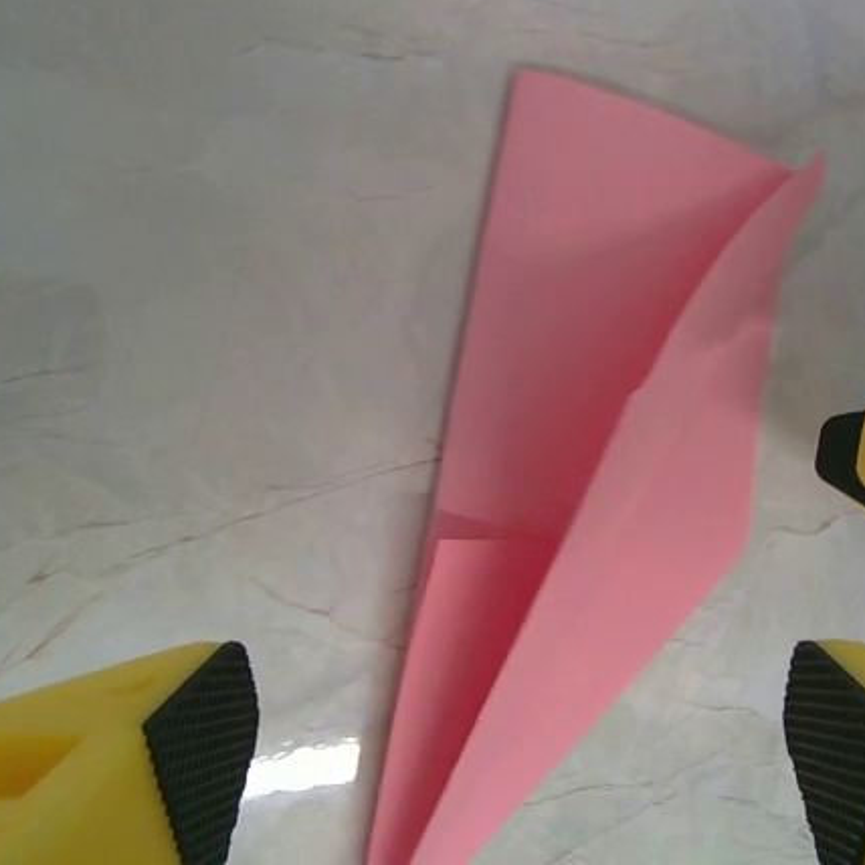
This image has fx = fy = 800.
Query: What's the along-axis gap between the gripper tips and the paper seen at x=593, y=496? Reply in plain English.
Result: Close to 8.7 cm.
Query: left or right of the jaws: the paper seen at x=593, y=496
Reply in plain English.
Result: The paper seen at x=593, y=496? right.
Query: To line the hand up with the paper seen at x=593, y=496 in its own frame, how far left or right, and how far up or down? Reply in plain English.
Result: Shift 1.8 cm right and 3.3 cm down.
